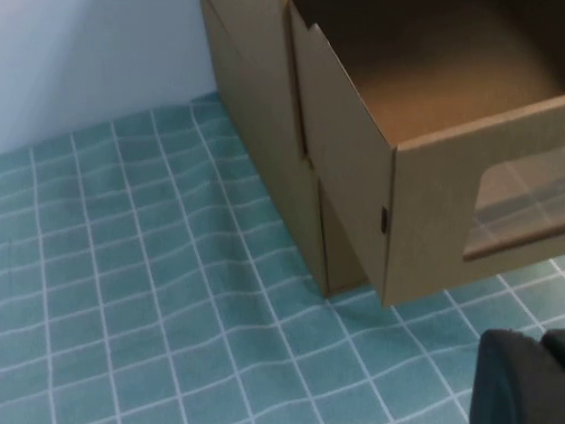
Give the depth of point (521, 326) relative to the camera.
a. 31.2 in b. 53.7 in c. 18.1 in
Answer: c
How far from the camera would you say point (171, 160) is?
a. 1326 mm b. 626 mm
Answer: b
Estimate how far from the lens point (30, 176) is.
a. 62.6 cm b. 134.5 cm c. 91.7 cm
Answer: a
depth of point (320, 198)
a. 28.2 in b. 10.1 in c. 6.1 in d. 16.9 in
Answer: d
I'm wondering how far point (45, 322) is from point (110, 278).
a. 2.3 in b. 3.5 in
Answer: a
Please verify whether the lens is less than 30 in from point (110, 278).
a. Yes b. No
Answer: a
